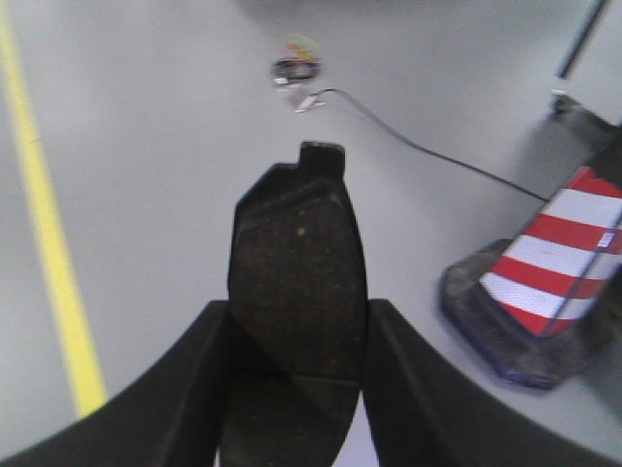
* **depth difference (the spot at (269, 47) farther than the spot at (300, 246)) (feet):** 6.6
* **the spot at (54, 52) vs the spot at (103, 250) farther:** spot at (54, 52)
* **the spot at (132, 64) observed depth (feet):** 6.4
